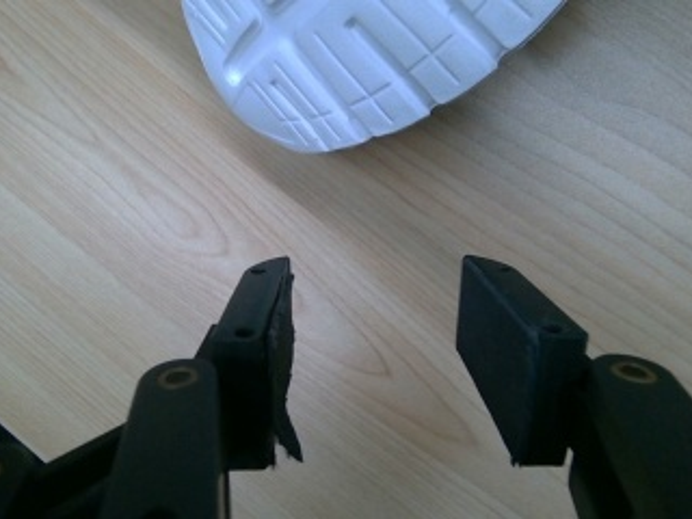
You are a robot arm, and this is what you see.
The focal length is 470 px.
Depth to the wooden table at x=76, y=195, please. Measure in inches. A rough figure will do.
7 inches, roughly.
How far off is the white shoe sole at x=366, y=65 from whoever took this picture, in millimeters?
The camera is 117 millimeters from the white shoe sole at x=366, y=65.
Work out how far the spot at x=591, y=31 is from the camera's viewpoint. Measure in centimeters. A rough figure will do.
The spot at x=591, y=31 sits about 16 centimeters away.
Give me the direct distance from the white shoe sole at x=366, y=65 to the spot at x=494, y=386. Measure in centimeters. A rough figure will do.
Looks like 8 centimeters.
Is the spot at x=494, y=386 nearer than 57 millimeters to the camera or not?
Nope.
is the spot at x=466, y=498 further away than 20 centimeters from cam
Nope.
